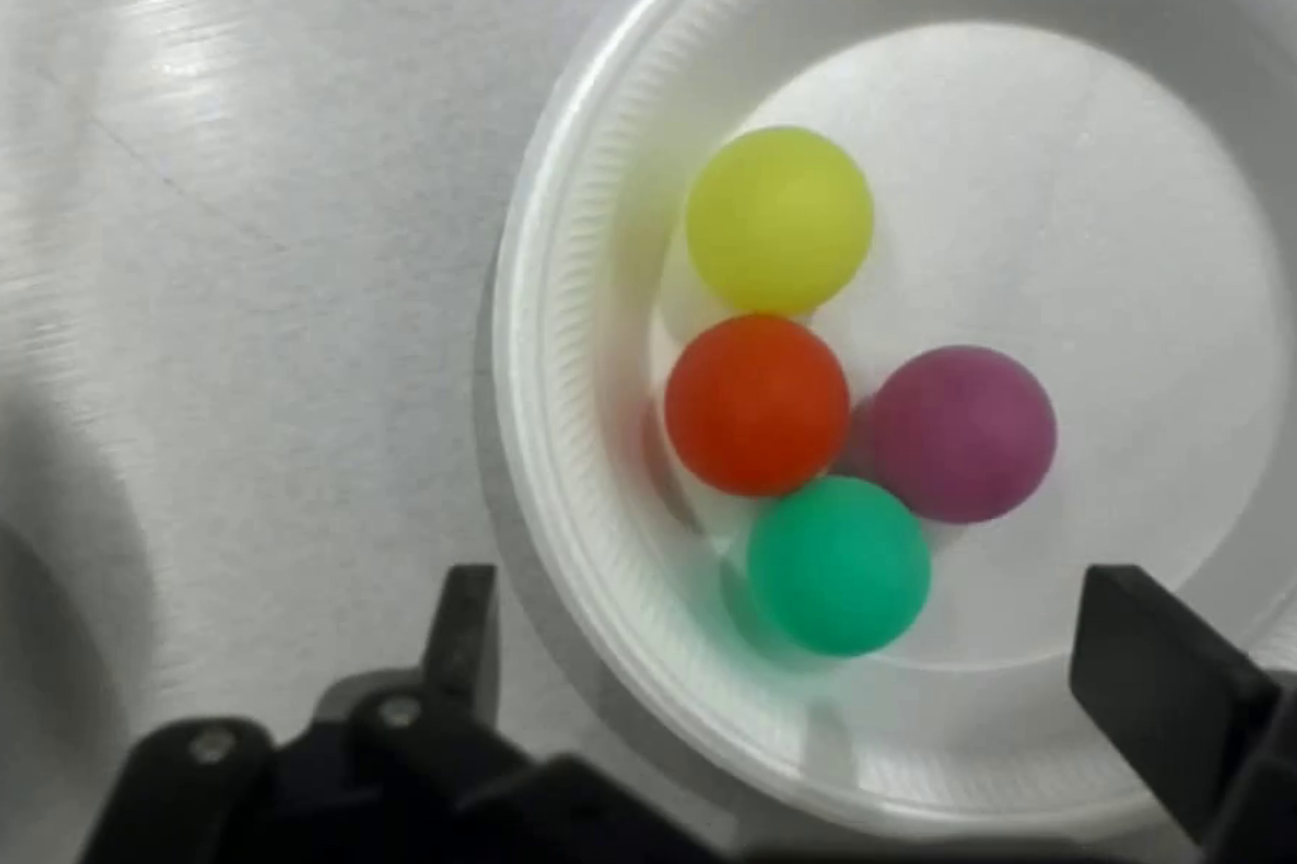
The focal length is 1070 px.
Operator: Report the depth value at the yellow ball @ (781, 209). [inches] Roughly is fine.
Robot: Approximately 9 inches
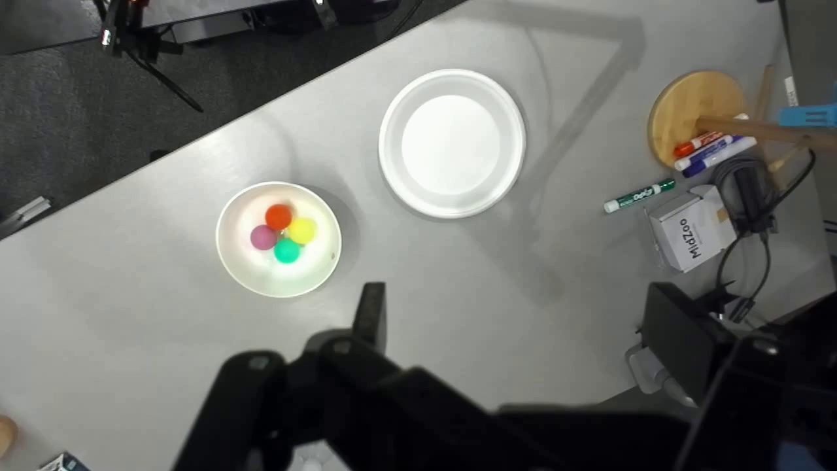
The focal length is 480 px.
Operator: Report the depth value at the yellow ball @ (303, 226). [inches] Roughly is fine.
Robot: Approximately 28 inches
